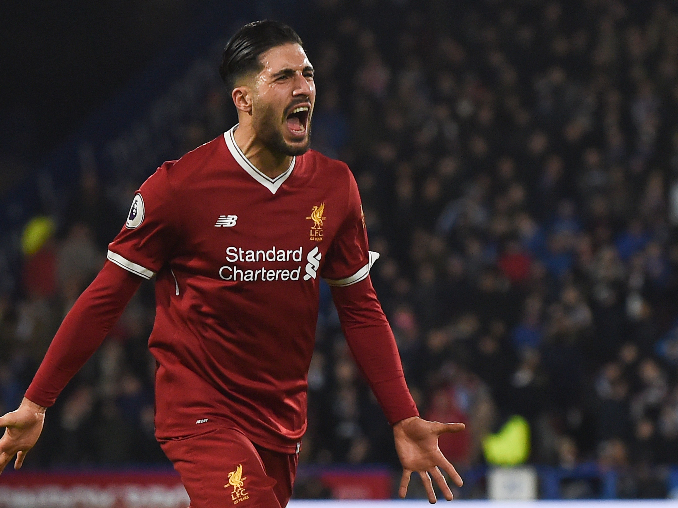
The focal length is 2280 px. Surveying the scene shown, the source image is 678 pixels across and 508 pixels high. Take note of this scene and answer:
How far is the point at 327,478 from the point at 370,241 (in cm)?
526

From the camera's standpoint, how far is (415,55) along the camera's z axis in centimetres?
3001

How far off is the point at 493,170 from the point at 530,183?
447 mm

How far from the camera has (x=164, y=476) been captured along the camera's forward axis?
61.3ft

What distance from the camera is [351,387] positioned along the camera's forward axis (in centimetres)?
2106

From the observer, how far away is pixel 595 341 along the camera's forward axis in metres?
22.2

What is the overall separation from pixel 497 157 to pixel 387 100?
2742 mm

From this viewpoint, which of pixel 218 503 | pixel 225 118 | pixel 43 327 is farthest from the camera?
pixel 225 118

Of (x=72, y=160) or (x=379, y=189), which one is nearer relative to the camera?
(x=379, y=189)

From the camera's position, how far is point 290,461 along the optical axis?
7.27 metres

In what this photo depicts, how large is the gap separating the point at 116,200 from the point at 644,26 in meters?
7.06

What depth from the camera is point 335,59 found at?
1183 inches

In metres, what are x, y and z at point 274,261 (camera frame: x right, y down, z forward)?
(-0.20, 0.02, 7.06)

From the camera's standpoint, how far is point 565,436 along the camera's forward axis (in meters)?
20.9

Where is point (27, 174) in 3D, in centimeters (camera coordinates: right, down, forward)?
(-479, -123, 3512)

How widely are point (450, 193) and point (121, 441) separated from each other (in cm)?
613

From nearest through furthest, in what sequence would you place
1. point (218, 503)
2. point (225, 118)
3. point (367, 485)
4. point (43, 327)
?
point (218, 503) → point (367, 485) → point (43, 327) → point (225, 118)

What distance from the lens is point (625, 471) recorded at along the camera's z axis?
1922 centimetres

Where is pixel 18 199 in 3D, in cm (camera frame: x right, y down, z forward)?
(-419, -71, 2985)

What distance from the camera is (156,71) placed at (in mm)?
34892

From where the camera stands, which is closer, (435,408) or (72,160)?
(435,408)

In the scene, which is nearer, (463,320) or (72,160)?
(463,320)

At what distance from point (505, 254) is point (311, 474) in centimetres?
541
